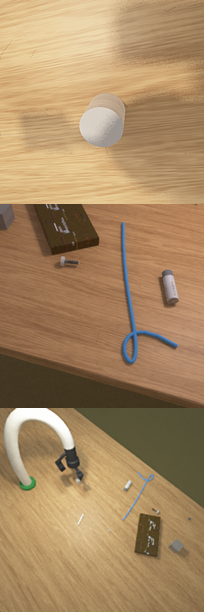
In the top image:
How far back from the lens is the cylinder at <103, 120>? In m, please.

0.135 metres

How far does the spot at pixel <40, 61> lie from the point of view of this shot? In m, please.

0.160 metres

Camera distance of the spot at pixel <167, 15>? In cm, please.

13.8 centimetres

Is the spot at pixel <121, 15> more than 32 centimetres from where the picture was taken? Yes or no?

No

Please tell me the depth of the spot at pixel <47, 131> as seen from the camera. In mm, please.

181 millimetres

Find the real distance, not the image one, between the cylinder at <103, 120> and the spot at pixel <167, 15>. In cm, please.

8.0 centimetres

